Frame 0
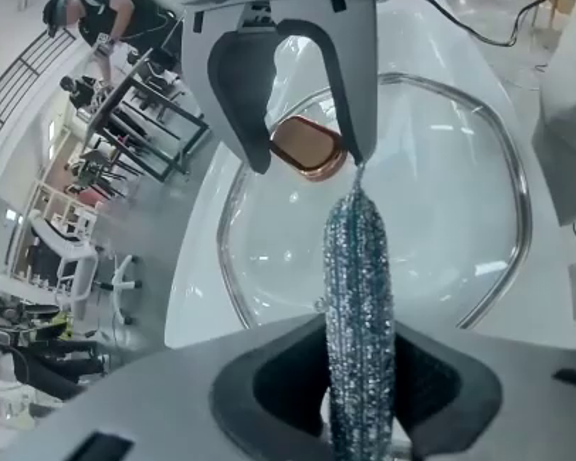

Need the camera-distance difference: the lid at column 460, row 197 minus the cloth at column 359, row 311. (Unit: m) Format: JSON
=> {"result_m": 0.062}
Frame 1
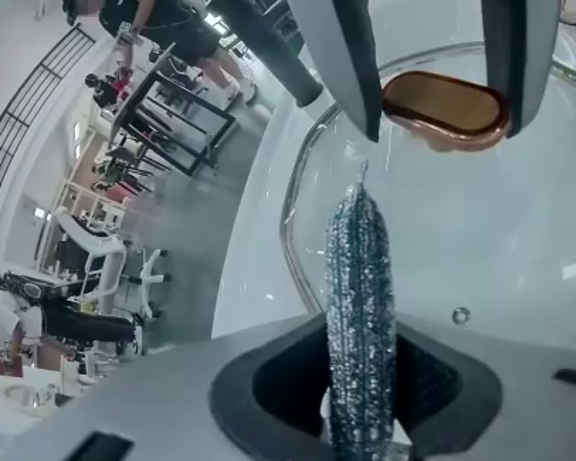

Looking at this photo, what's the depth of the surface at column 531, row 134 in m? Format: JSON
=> {"result_m": 0.082}
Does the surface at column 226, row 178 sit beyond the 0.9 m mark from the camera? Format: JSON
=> {"result": true}
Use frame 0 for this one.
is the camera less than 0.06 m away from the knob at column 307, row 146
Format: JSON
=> {"result": false}
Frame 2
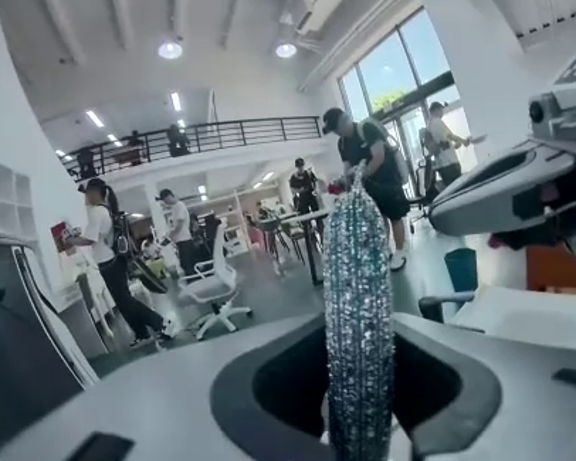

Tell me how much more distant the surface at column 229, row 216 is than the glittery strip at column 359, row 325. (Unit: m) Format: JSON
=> {"result_m": 5.699}
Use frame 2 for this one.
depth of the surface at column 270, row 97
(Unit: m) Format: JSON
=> {"result_m": 5.207}
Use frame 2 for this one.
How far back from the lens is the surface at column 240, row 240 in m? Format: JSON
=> {"result_m": 5.684}
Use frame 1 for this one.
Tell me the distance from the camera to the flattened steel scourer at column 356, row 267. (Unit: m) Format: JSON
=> {"result_m": 0.066}
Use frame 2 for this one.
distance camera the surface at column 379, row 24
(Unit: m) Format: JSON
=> {"result_m": 2.897}
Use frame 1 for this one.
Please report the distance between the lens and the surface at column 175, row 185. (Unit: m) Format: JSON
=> {"result_m": 2.246}
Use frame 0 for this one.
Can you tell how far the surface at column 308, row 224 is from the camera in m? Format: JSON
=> {"result_m": 0.207}
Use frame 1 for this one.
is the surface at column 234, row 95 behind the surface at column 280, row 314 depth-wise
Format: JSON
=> {"result": true}
